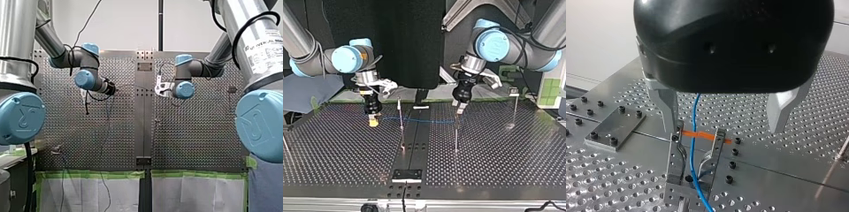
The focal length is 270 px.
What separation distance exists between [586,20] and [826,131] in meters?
1.598

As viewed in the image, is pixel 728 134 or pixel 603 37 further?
pixel 603 37

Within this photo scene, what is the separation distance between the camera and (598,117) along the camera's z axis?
429 millimetres

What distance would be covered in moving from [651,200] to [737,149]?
0.521ft

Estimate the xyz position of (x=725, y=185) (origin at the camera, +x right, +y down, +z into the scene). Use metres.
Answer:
(0.024, 0.104, 0.349)

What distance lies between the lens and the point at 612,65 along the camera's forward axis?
1764 mm

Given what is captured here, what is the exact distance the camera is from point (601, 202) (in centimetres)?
29.8

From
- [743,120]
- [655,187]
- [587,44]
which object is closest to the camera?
[655,187]

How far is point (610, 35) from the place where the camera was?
1.658 meters

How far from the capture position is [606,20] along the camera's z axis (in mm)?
1617

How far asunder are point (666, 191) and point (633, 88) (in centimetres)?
37.6

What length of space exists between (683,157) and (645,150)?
0.735ft

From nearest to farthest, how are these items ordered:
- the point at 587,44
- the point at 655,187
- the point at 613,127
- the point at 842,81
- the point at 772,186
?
the point at 655,187 → the point at 772,186 → the point at 613,127 → the point at 842,81 → the point at 587,44

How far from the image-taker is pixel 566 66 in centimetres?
186.2

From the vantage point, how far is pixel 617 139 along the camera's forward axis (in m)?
0.381

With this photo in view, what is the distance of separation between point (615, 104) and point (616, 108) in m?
0.012

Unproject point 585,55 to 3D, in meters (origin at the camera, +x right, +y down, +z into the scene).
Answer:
(-0.809, -0.330, 1.781)

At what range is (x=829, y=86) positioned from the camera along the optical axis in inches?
27.28

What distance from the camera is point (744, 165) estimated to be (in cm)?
38.8

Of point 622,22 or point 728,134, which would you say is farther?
point 622,22

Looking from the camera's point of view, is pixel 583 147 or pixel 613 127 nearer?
pixel 583 147

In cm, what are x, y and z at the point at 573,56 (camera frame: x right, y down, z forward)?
(-89.8, -32.9, 180.7)

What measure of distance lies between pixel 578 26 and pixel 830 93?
1574 millimetres
